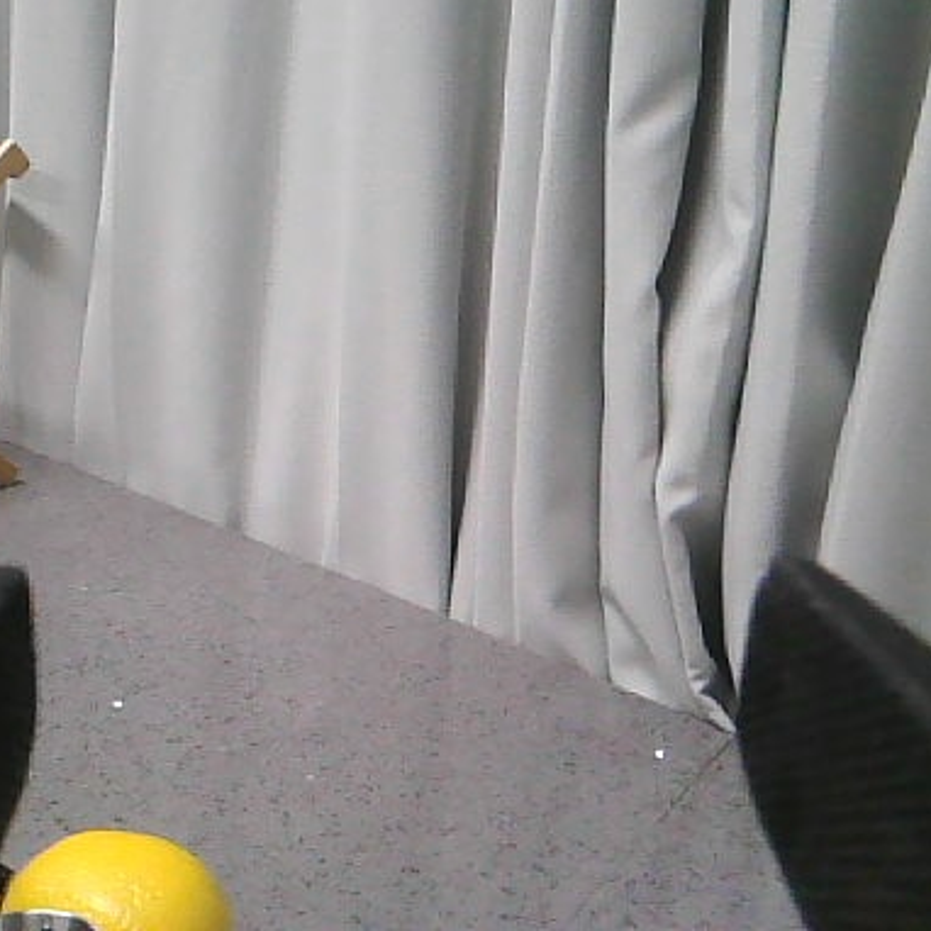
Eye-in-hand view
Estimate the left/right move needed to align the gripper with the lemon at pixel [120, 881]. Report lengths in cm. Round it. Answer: left 10
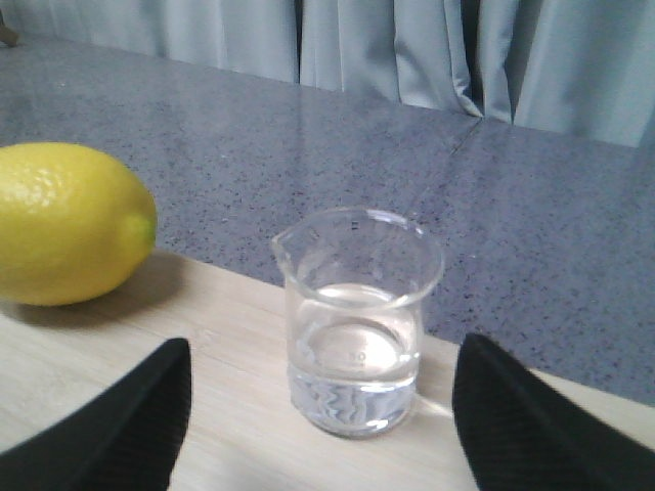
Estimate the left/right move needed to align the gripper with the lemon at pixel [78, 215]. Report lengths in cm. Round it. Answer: left 9
